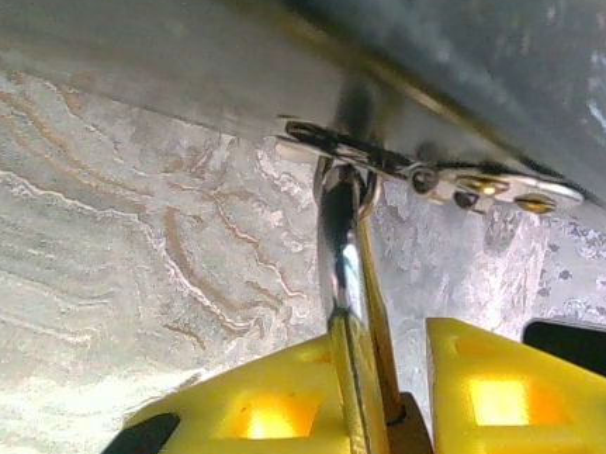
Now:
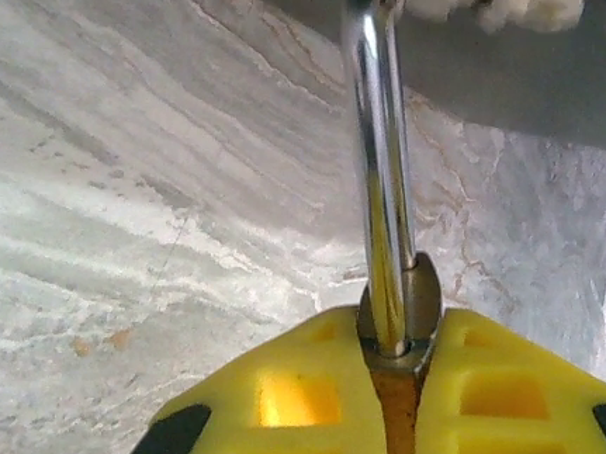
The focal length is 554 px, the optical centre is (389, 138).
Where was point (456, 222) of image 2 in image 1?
[276, 322]
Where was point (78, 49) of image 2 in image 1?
out of view
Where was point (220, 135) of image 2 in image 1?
out of view
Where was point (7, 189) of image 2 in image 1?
out of view
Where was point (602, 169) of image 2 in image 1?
[438, 237]
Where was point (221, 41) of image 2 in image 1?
out of view
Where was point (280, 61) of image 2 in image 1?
[17, 161]
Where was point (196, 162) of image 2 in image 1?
out of view
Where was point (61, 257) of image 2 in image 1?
out of view
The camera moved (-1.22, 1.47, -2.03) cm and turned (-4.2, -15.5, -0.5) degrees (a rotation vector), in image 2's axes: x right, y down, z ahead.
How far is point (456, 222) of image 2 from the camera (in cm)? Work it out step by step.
In image 1: (276, 322)
Lens distortion: small
With the camera's turn undone = (276, 322) rotated by (4.2, 15.5, 0.5) degrees = (427, 275)
Shift in y = 275 − 222 = 53 px
Pixels from centre = 275 − 138 = 137 px
Depth = (focal length × move down − pixels from centre × move ahead) ÷ shift = (554 × 1.47 − 137 × (-2.03)) ÷ 53 = (814.38 − (-278.11)) ÷ 53 = 1092.49 ÷ 53 = 20.6 cm
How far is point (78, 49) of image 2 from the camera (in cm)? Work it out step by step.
In image 1: out of view, so can't triangulate
Depth by eye ≈ 10.2 cm
